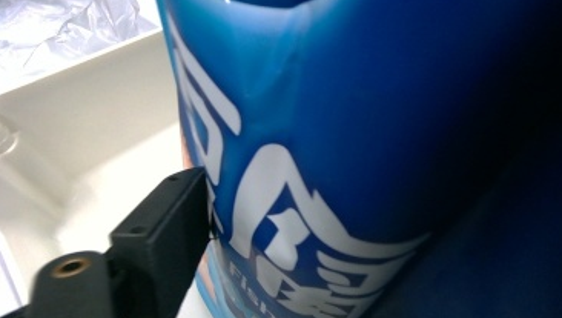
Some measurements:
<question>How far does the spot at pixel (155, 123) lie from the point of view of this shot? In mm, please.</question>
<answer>268 mm</answer>
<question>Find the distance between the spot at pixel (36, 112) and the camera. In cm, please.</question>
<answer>20.6 cm</answer>
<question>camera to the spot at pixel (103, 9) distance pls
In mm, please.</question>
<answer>272 mm</answer>
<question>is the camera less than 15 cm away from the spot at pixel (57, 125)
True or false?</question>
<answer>false</answer>
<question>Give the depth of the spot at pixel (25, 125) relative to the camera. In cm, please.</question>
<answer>20.5 cm</answer>
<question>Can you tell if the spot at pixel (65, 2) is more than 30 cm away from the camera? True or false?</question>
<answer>true</answer>
